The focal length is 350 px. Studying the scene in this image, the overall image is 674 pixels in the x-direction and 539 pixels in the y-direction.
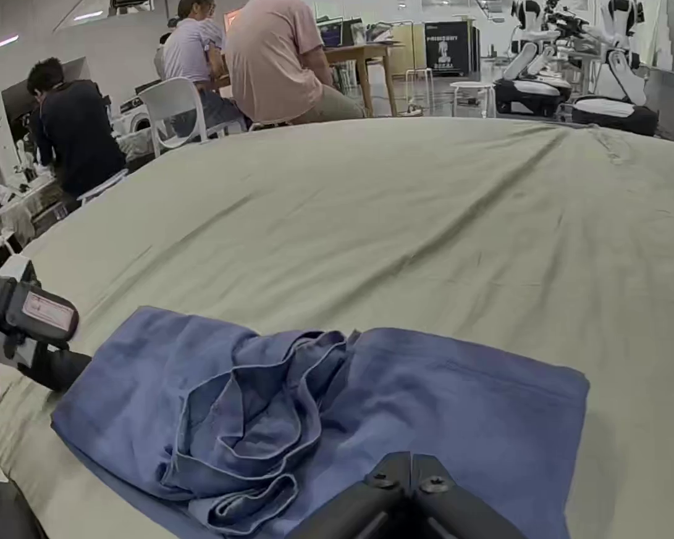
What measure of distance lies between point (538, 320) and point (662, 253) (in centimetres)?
20.7

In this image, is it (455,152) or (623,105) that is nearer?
(455,152)

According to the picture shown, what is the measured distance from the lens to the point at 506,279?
290 millimetres

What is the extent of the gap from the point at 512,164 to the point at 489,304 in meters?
0.380

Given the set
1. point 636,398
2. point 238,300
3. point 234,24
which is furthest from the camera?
point 234,24

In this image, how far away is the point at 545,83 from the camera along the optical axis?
2.866 metres

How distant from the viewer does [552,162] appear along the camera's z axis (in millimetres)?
527

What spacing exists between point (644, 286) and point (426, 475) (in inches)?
12.14

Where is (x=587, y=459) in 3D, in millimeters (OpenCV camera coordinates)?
(139, 110, 145)

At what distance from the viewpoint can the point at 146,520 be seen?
0.167 metres

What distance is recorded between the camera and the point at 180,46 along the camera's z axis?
1.575 m

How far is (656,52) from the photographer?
1790 millimetres

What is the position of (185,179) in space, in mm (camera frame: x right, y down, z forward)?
(-385, -224, 832)

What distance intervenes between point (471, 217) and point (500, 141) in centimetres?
38.6

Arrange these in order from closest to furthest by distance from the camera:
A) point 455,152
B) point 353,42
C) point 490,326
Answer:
point 490,326
point 455,152
point 353,42

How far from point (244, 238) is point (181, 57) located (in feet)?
5.746

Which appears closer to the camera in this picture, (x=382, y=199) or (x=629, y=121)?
(x=382, y=199)

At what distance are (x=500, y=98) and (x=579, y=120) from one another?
106.6cm

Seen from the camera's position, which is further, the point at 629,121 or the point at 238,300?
the point at 629,121

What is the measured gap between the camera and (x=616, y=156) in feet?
1.757

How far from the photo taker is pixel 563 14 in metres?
1.776

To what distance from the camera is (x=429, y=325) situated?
26.5 centimetres

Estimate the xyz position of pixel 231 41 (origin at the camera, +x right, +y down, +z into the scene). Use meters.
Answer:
(-0.529, -1.030, 1.382)
